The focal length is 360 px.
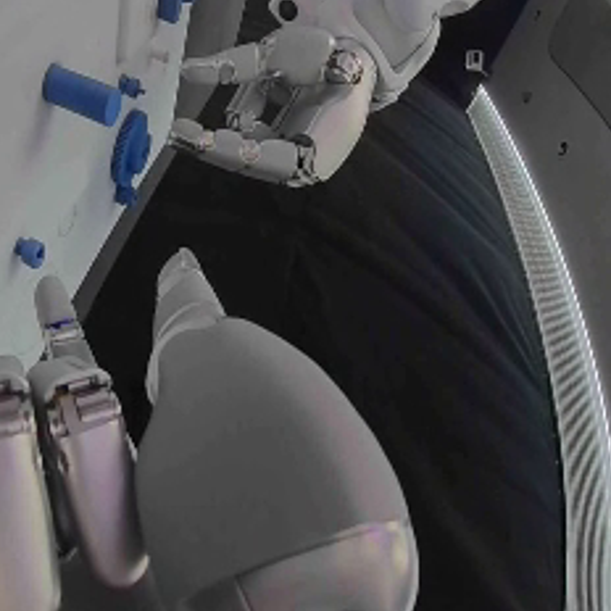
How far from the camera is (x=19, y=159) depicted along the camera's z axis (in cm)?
12.2

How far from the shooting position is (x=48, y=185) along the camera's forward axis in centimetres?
16.0

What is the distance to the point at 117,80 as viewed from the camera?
22.1 cm

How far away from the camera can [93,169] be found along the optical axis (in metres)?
0.226

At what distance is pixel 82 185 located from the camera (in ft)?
0.706

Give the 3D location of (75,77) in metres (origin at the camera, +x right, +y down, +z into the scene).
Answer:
(-0.099, -0.088, 0.127)

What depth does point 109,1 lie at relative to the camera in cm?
16.7

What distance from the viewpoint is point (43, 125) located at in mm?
135

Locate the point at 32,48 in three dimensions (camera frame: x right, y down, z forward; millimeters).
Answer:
(-112, -98, 111)

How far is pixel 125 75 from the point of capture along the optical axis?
8.98 inches

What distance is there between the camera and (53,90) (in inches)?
4.90

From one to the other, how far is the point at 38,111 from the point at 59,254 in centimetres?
11.1

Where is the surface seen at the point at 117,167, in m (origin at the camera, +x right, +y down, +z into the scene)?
(-0.155, -0.098, 0.265)
